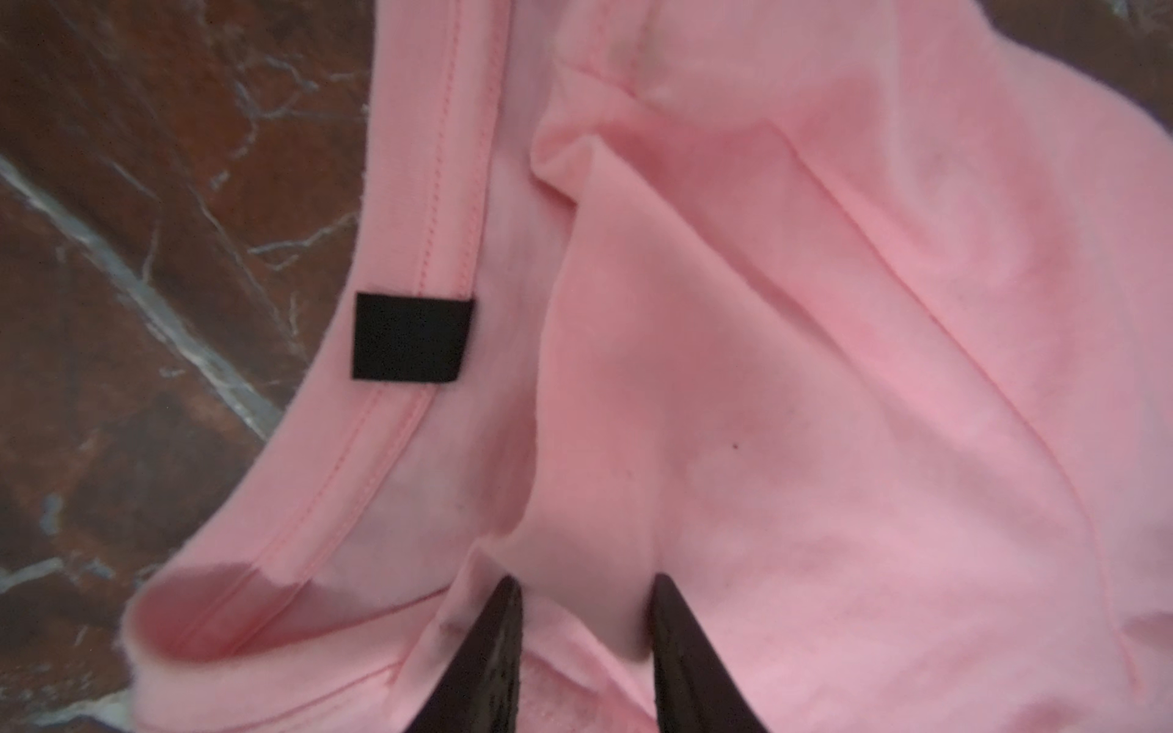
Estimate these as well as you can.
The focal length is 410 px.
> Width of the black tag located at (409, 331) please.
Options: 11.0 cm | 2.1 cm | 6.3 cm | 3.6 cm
2.1 cm
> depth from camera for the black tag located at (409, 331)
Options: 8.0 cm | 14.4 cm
8.0 cm
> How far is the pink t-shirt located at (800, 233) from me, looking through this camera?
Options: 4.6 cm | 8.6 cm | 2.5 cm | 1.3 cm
8.6 cm
